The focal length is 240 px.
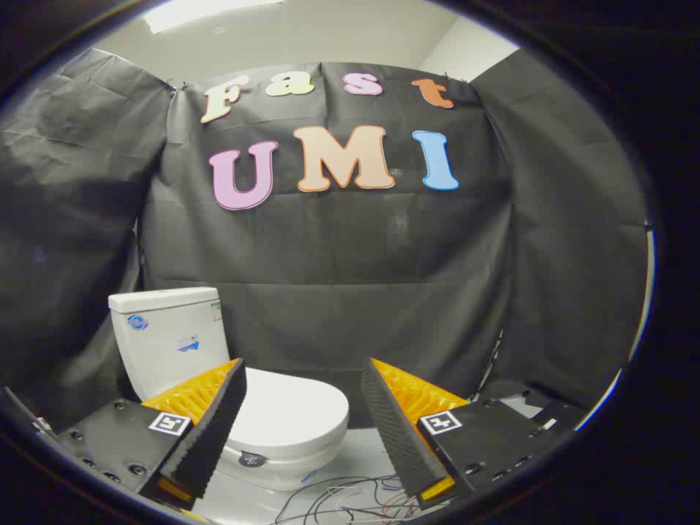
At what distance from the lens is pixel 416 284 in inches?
31.47

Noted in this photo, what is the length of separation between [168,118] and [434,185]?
1.273 m

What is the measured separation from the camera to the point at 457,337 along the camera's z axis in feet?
2.613

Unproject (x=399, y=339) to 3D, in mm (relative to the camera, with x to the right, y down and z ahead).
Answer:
(185, 307, 796)

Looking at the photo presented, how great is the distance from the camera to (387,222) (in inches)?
30.63

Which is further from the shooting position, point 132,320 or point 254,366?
point 254,366

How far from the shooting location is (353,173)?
763 mm

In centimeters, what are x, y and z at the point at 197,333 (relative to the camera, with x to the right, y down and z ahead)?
(-39.4, 21.5, 50.7)

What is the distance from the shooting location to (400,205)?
0.773 metres

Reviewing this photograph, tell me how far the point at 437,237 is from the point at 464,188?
0.246 m

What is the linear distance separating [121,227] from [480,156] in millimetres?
1452

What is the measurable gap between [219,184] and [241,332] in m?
0.667

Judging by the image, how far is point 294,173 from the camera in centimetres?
76.7

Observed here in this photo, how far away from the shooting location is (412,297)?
0.798 metres

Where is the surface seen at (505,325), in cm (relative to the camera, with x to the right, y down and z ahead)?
(65.3, 27.8, 79.6)

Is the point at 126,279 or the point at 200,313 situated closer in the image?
the point at 200,313

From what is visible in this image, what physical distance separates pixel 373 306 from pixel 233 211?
63.9 centimetres

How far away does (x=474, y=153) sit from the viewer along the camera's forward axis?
773mm

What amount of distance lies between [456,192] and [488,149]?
0.343m

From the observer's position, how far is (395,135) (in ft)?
2.461

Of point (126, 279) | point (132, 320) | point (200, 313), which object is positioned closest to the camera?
point (132, 320)

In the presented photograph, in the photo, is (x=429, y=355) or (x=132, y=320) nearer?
(x=132, y=320)

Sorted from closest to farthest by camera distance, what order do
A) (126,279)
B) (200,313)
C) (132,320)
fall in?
(132,320), (200,313), (126,279)
